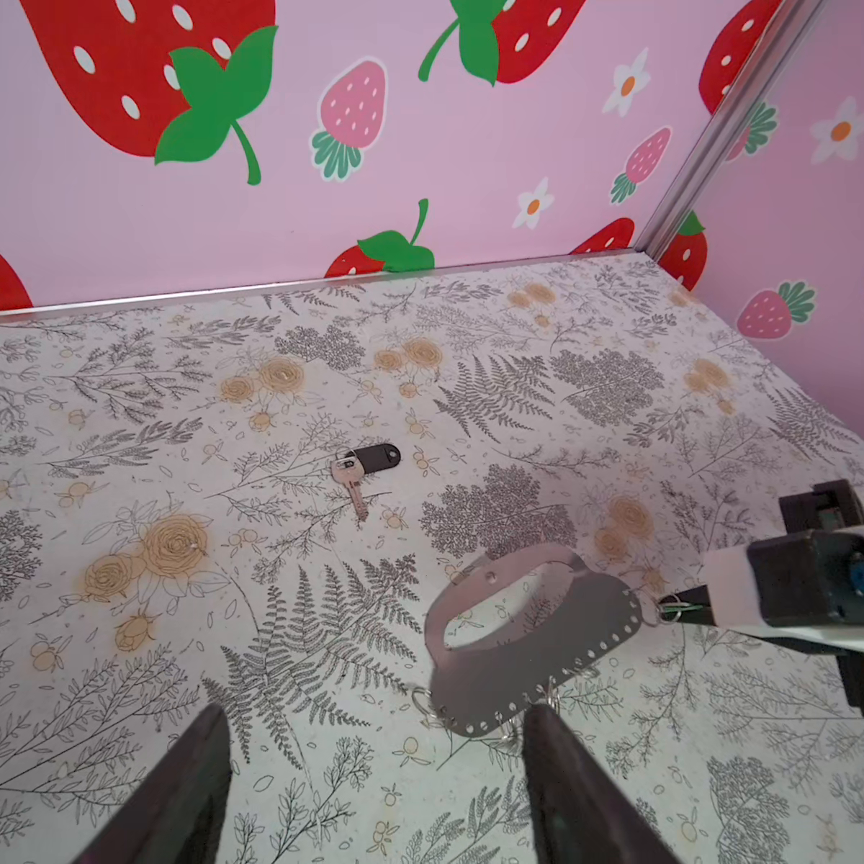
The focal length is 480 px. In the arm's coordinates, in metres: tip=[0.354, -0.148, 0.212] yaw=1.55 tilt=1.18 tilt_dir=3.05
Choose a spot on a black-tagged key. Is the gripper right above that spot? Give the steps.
Black-tagged key: pixel (366, 459)
Spot straight below the gripper: (305, 835)
Offset right in the image ~ 0.029 m
Offset up in the image ~ 0.229 m
Image right, in the arm's axes = (cos(yaw), sin(yaw)) = (cos(1.55), sin(1.55)) = (0.021, 1.000)
Image up, in the arm's axes = (-sin(yaw), cos(yaw)) = (-1.000, 0.021)
Move = offset right * image right + offset up * image up = 0.029 * (0.021, 1.000) + 0.229 * (-1.000, 0.021) = (-0.228, 0.034) m
New position = tip + move = (0.354, -0.148) + (-0.228, 0.034) = (0.126, -0.114) m
Length of the move = sqrt((-0.228)**2 + 0.034**2) = 0.231 m
Lined up (within 0.02 m)? 0.231 >= 0.02, so no
